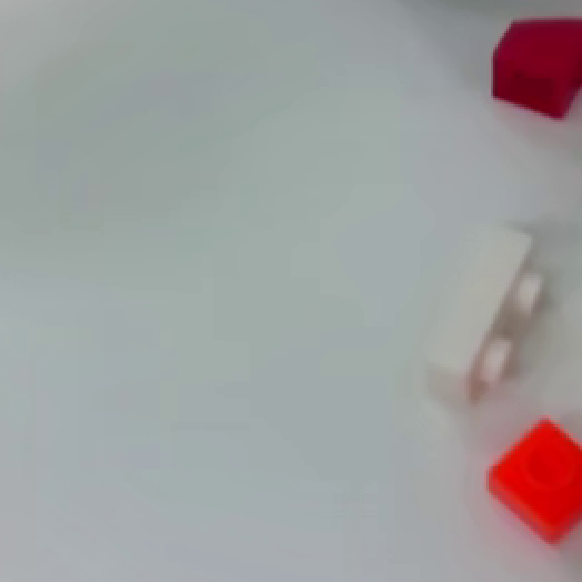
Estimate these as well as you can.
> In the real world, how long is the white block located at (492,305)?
about 3.5 cm
